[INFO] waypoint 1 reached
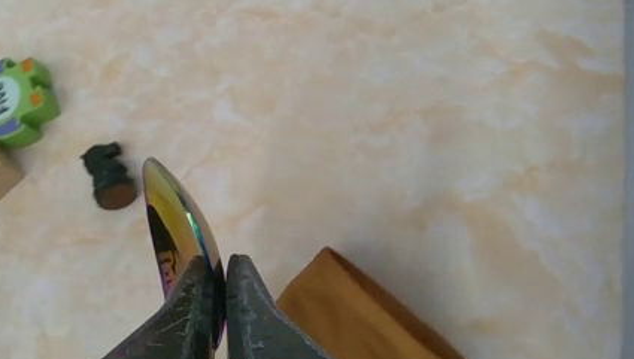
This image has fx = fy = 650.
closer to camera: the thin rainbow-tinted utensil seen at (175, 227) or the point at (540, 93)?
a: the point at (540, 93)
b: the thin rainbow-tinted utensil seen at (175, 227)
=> b
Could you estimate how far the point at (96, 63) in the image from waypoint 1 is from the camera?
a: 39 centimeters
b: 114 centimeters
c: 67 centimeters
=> a
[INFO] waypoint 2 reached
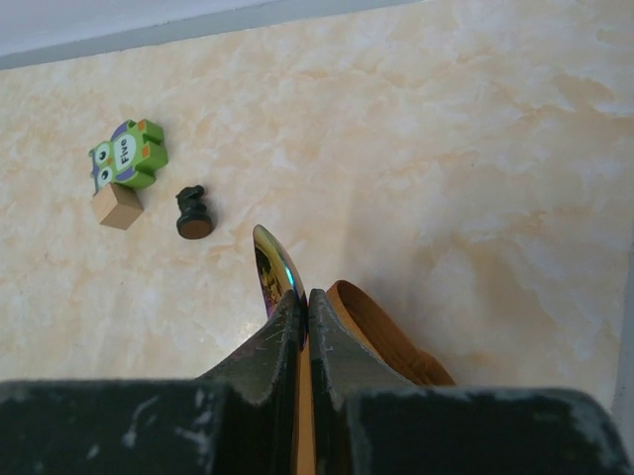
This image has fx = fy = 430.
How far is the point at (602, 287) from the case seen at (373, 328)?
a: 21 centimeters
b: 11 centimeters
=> b
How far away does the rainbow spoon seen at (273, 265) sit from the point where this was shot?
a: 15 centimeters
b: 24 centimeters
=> a
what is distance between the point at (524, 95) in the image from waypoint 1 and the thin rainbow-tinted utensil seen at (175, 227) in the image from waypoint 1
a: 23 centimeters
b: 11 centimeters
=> a
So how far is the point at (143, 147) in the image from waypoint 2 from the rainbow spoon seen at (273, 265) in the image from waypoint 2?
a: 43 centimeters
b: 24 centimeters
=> b
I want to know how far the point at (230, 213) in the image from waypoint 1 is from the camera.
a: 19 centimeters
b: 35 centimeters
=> b
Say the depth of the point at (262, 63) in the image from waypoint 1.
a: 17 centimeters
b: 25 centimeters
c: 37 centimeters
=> c
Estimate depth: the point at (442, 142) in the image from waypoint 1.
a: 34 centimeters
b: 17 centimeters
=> a
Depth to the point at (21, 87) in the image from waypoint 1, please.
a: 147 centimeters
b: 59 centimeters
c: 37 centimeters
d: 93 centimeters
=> c
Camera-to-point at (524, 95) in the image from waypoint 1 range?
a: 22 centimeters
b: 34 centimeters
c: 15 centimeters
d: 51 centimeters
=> b
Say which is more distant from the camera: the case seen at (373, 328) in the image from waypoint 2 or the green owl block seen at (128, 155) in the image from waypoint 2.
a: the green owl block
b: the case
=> a
